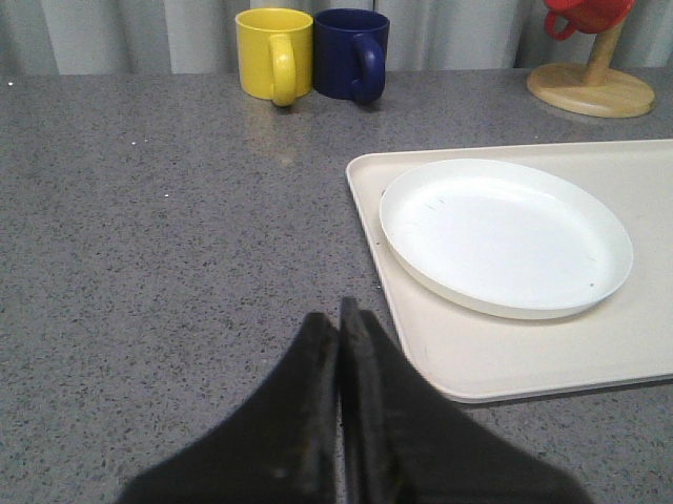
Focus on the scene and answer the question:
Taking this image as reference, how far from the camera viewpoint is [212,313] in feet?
1.103

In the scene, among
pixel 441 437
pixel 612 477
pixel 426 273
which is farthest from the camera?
pixel 426 273

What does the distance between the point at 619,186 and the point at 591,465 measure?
11.70 inches

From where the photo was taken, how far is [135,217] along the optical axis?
41.5cm

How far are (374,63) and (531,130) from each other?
0.186 m

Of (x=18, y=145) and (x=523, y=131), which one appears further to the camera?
(x=523, y=131)

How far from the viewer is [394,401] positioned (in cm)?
7.9

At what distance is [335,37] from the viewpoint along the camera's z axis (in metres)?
0.571

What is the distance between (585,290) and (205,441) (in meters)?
0.350

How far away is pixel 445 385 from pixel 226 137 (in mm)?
344

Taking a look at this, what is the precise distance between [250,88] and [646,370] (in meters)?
0.482

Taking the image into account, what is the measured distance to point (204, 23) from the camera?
63.4 centimetres

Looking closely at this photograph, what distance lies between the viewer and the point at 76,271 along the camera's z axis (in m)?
0.364

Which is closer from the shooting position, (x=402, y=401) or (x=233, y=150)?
(x=402, y=401)

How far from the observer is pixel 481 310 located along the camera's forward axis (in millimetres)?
342

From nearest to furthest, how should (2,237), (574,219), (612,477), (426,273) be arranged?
(612,477) → (426,273) → (2,237) → (574,219)

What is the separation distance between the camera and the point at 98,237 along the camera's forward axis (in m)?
0.393

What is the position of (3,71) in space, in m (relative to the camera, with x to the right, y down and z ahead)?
(-0.419, -0.197, 0.652)

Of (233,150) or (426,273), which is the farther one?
(233,150)

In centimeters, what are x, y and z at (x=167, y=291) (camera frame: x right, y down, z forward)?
(-11.5, 4.3, 35.1)

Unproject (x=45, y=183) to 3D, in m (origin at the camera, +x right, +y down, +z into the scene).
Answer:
(-0.252, -0.039, 0.449)

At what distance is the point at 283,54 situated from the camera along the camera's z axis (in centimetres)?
54.4

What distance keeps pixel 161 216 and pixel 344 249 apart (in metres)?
0.151
